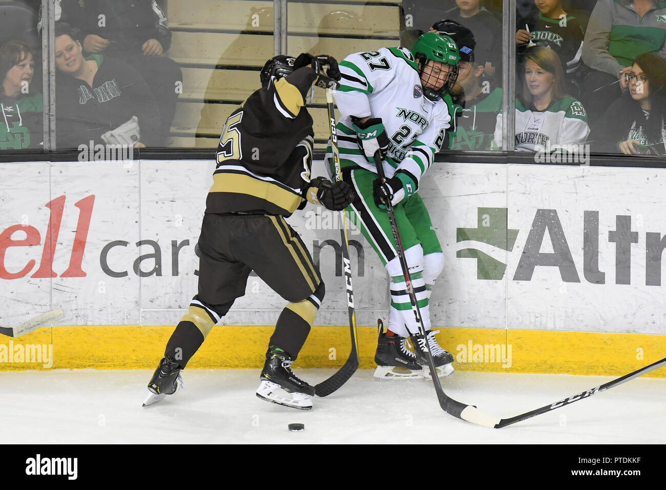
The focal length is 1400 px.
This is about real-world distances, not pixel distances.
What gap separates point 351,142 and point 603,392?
1.56 meters

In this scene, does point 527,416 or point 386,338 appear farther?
point 386,338

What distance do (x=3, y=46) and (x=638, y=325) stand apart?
11.0 feet

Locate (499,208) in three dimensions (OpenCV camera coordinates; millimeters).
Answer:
(799, -173, 6699)

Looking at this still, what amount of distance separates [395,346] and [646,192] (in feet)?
4.56

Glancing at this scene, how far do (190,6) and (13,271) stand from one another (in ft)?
5.54

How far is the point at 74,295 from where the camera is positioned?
6.71m

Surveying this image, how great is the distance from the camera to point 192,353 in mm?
5406

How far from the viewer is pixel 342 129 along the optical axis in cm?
631

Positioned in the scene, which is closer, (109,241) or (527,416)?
(527,416)

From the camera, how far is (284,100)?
5133 mm

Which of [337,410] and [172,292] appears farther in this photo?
[172,292]

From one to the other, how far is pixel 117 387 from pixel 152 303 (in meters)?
0.80

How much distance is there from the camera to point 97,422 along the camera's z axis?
16.4 feet

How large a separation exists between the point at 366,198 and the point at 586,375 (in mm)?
1373

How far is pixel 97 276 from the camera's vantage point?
6734 millimetres

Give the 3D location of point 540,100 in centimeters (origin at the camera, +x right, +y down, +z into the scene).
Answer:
(104, -72, 698)

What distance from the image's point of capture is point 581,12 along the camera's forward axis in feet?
22.8

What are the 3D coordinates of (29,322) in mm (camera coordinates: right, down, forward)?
(-1310, 333, 6047)

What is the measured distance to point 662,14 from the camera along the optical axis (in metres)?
6.87

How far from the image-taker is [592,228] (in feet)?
21.7
